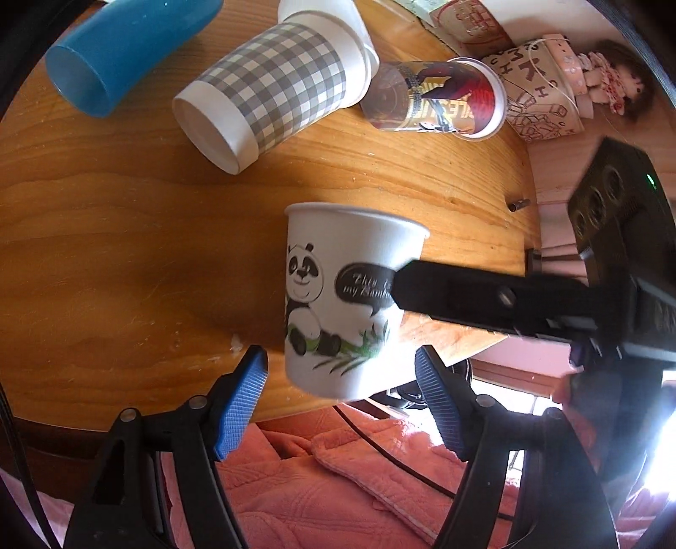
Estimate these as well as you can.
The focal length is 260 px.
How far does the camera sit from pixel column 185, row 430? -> 5.6 centimetres
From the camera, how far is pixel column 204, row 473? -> 4.4 centimetres
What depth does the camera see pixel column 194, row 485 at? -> 4.0 centimetres
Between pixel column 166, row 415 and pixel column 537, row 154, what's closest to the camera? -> Pixel column 166, row 415
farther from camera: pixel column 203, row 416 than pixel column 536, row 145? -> No
